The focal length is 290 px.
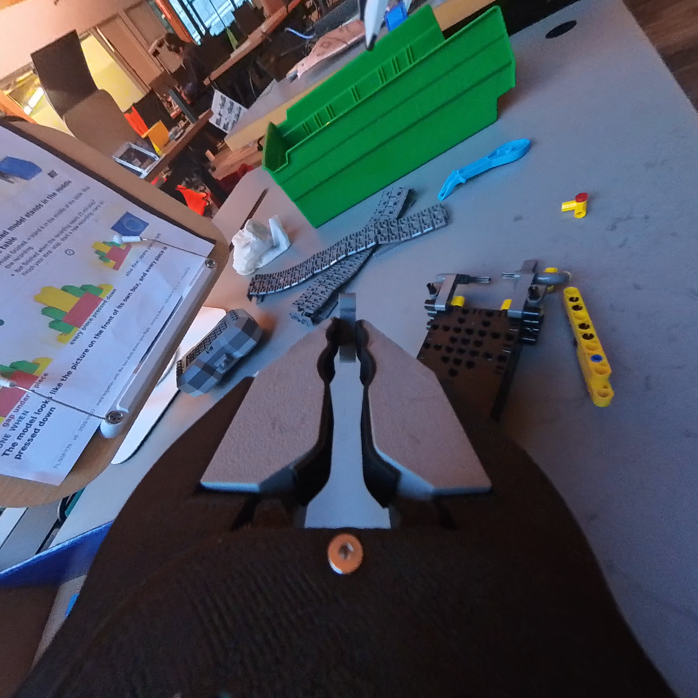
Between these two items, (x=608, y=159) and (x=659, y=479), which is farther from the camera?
(x=608, y=159)

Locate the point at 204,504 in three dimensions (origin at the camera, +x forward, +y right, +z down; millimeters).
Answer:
(61, -30, 32)

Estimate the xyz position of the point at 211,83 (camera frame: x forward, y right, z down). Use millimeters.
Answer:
(2696, -1267, -2445)

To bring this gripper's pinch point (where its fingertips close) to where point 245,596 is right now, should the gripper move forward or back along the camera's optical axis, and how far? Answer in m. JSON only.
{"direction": "back", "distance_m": 0.107}

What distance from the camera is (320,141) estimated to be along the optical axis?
34.1 centimetres

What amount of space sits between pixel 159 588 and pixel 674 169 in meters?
0.360

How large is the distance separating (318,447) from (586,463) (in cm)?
15.6

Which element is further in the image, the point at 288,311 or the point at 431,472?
the point at 288,311

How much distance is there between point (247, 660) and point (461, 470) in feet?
0.165

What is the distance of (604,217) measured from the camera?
0.728ft

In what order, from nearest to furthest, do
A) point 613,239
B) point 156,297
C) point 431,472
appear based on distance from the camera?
point 431,472
point 613,239
point 156,297

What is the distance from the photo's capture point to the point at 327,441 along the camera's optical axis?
0.077 m

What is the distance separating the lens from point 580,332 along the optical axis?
16.7 centimetres

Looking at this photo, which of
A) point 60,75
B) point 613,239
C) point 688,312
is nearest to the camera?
point 688,312

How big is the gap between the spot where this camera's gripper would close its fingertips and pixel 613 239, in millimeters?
207

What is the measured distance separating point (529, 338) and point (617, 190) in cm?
15.8

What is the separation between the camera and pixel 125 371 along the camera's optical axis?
0.902ft

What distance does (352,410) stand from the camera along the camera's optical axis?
0.768ft

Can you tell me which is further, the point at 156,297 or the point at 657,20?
the point at 657,20

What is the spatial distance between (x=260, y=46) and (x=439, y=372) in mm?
3756

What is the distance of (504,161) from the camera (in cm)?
30.1

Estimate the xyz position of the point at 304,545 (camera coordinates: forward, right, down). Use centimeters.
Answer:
(5.1, -0.8, 3.4)

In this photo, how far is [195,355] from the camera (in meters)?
0.315

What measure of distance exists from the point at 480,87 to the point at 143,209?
1.338 feet

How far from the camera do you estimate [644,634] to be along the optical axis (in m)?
0.115

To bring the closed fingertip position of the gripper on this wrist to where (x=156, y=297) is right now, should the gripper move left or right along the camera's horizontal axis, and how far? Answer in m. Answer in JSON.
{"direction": "left", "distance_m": 0.205}

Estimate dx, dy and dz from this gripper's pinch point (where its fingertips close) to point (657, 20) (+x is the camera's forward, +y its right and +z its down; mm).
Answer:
(1219, 1443, -1521)
